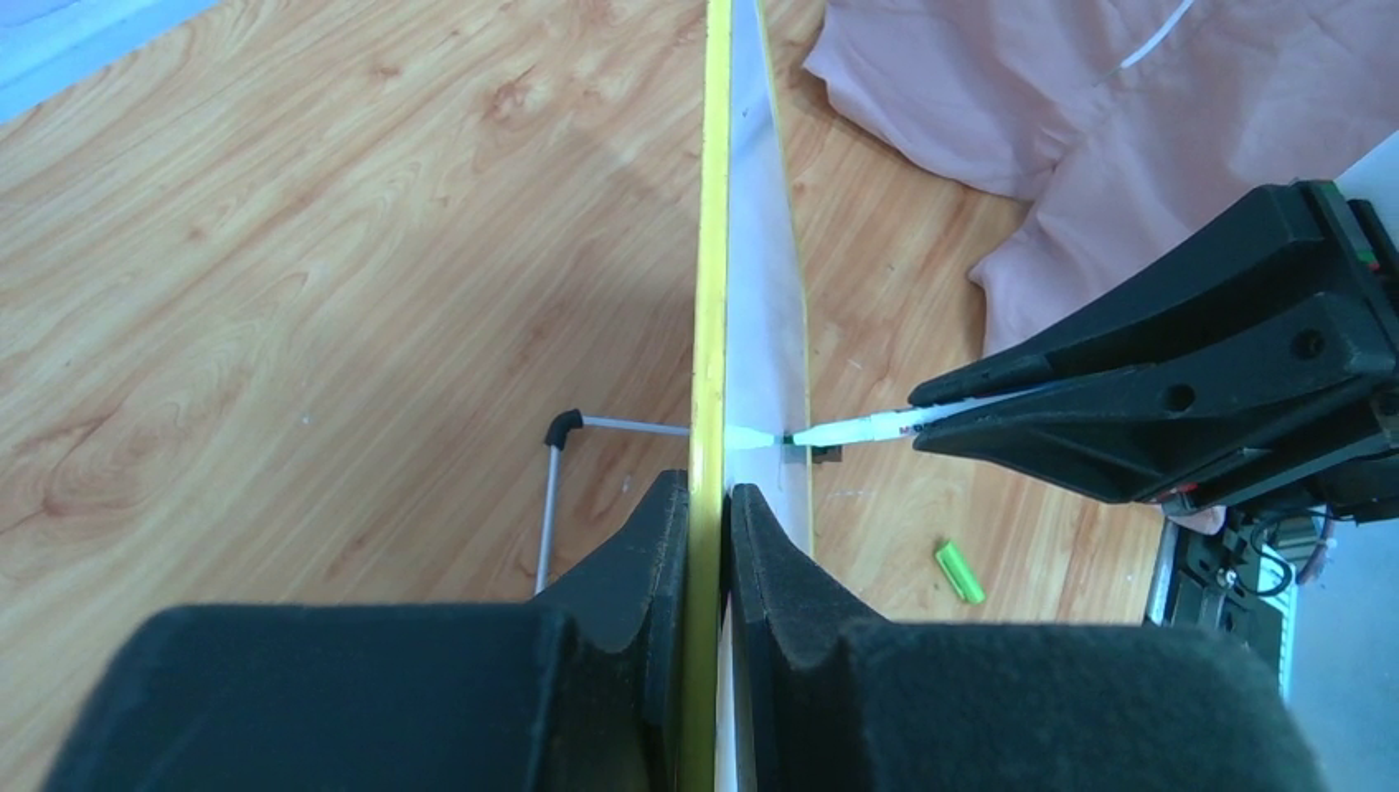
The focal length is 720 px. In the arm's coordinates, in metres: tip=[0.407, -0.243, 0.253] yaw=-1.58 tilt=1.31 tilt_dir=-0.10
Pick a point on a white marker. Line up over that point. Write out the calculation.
White marker: at (891, 424)
Going straight down, the gripper lands at: (563, 620)
Offset right in the picture: about 0.089 m
Offset up in the picture: about 0.054 m
Picture right, in the arm's axes = (cos(yaw), sin(yaw)) = (cos(-1.58), sin(-1.58)) = (-0.009, -1.000)
Picture up, in the arm's axes = (-sin(yaw), cos(yaw)) = (1.000, -0.009)
Move = offset right * picture right + offset up * picture up = 0.089 * (-0.009, -1.000) + 0.054 * (1.000, -0.009) = (0.053, -0.089) m
New position = tip + move = (0.407, -0.243) + (0.053, -0.089) = (0.460, -0.332) m
Length of the move = sqrt(0.053^2 + (-0.089)^2) = 0.104 m
Lined up to begin with (within 0.02 m)? 0.104 >= 0.02, so no
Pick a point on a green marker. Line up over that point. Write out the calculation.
Green marker: at (954, 565)
Going straight down, the gripper lands at: (563, 620)
Offset right in the picture: about 0.237 m
Offset up in the picture: about 0.046 m
Picture right, in the arm's axes = (cos(yaw), sin(yaw)) = (cos(-1.58), sin(-1.58)) = (-0.009, -1.000)
Picture up, in the arm's axes = (-sin(yaw), cos(yaw)) = (1.000, -0.009)
Move = offset right * picture right + offset up * picture up = 0.237 * (-0.009, -1.000) + 0.046 * (1.000, -0.009) = (0.044, -0.237) m
New position = tip + move = (0.407, -0.243) + (0.044, -0.237) = (0.451, -0.480) m
Length of the move = sqrt(0.044^2 + (-0.237)^2) = 0.241 m
Lined up to begin with (within 0.02 m)? 0.241 >= 0.02, so no
